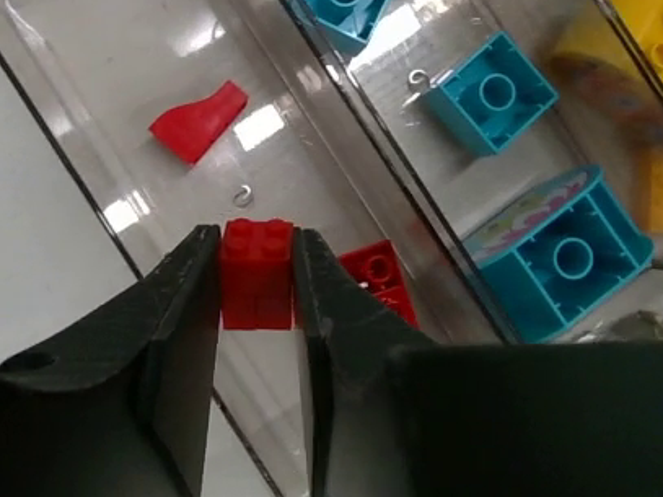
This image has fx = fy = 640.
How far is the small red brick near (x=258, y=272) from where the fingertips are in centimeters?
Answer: 1.6 centimetres
